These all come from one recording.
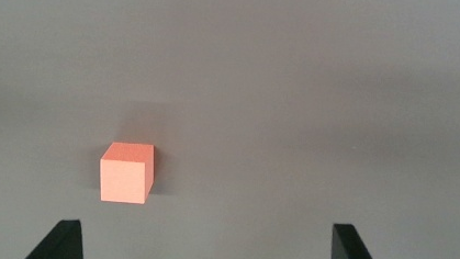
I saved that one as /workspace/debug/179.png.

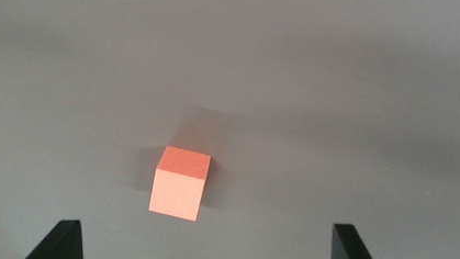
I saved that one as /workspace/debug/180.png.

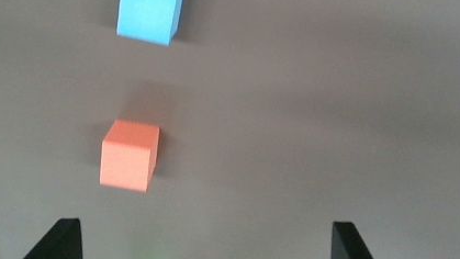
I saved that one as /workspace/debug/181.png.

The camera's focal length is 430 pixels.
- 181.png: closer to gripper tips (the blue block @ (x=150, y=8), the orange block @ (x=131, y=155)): blue block
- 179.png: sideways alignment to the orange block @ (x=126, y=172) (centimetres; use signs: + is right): -14
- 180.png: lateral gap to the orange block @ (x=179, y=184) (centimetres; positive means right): -6
